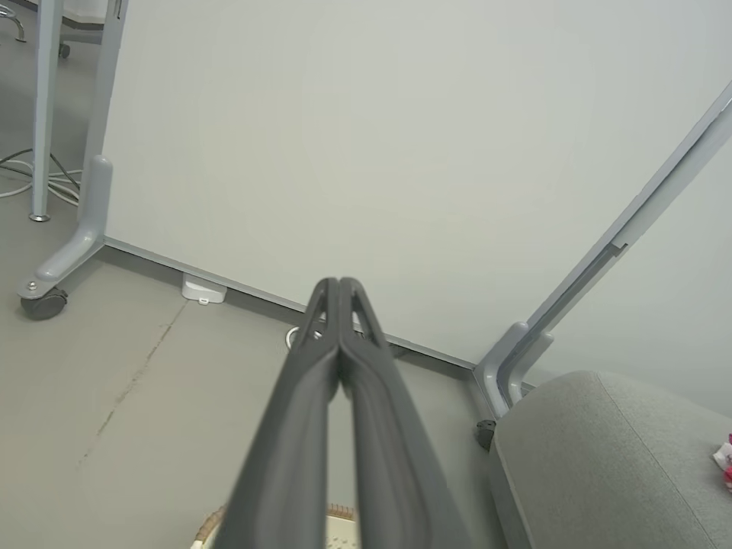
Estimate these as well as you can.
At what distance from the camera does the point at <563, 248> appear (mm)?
It's roughly 799 mm from the lens.
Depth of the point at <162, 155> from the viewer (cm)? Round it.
Maybe 65 cm.
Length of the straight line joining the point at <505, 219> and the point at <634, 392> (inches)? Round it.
About 14 in, straight-line.
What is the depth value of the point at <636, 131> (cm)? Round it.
It's about 67 cm away.
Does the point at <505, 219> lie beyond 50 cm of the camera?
yes
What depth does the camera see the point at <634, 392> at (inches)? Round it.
I'd estimate 24 in.
